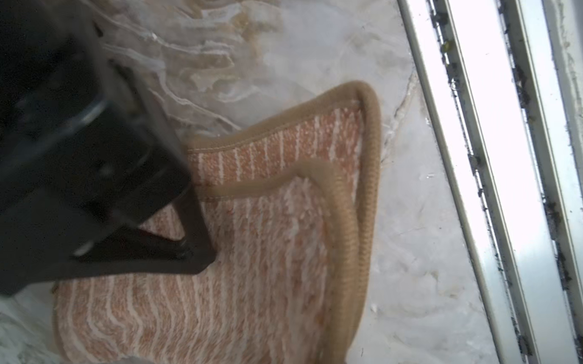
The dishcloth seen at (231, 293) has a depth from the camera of 16 cm.
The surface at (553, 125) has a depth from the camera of 13 cm.
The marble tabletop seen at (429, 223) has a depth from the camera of 15 cm.
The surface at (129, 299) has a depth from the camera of 19 cm.
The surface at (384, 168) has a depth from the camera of 16 cm.
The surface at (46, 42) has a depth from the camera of 7 cm.
